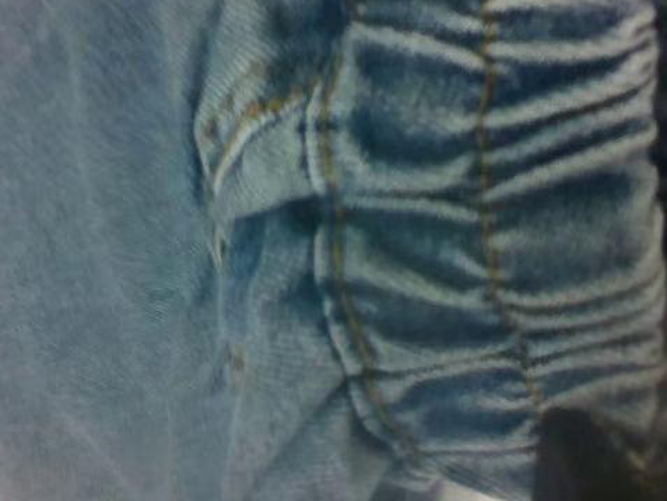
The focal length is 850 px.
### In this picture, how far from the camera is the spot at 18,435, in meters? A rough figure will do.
0.25 meters

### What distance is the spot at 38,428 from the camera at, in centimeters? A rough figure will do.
24 centimeters

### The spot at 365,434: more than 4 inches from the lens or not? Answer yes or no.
yes

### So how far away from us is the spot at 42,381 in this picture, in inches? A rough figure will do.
9 inches

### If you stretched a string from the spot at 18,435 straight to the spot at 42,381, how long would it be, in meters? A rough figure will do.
0.02 meters

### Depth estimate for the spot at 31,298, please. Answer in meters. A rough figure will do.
0.24 meters

